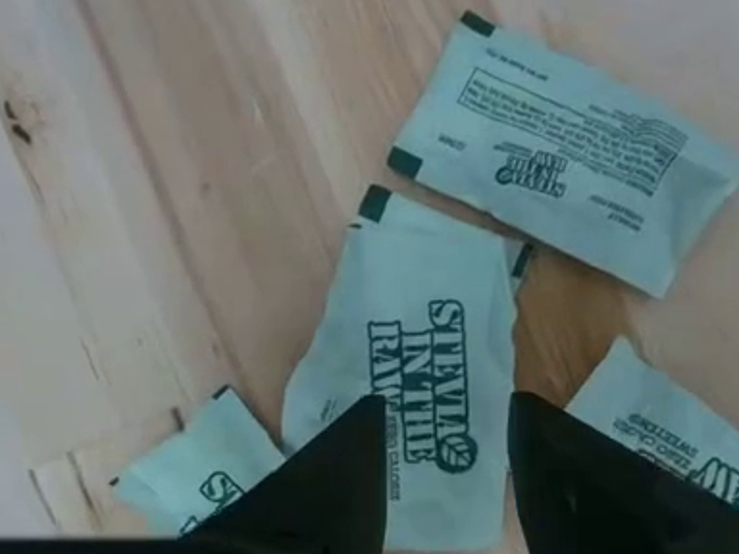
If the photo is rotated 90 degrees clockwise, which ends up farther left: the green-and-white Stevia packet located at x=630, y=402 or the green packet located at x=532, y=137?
the green-and-white Stevia packet

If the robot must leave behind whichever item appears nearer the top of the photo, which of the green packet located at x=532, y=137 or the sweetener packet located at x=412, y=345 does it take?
the sweetener packet

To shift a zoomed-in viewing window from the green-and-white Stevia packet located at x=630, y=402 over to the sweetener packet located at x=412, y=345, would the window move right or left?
left

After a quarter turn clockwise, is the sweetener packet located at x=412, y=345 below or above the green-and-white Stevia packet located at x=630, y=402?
above

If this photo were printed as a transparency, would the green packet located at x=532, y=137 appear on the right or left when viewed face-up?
right

